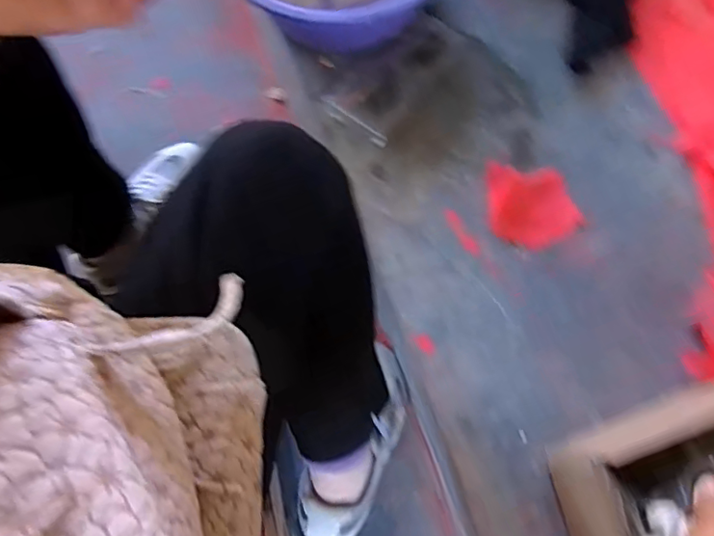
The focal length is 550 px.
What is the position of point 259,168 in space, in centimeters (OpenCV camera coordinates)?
(-7.4, -7.7, 41.7)

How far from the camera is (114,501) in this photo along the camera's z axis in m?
0.199

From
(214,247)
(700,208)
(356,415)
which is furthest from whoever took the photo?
(700,208)

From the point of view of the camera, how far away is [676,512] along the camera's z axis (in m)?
0.339

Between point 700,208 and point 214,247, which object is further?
point 700,208

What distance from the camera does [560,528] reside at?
21.19 inches

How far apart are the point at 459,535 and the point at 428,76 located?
23.27 inches

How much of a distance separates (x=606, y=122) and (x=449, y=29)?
0.729 feet

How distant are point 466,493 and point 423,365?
0.131 m

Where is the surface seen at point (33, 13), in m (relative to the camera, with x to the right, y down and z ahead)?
(-0.182, -0.144, 0.305)

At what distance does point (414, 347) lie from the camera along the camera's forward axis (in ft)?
1.948

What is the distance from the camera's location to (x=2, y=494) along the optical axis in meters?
0.175

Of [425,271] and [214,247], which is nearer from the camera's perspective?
[214,247]

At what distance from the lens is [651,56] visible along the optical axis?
0.663 m

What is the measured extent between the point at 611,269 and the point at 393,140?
0.940 ft

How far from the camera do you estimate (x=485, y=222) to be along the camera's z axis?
2.049 feet

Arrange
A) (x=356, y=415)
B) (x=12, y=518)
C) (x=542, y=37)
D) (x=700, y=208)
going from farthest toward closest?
(x=542, y=37), (x=700, y=208), (x=356, y=415), (x=12, y=518)

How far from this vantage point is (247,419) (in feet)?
1.142

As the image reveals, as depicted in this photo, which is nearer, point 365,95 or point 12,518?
point 12,518

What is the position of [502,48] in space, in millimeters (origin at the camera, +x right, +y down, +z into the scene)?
(184, -277, 680)

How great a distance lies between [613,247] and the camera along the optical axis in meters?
0.606

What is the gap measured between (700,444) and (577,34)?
501mm

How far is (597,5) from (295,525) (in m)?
0.730
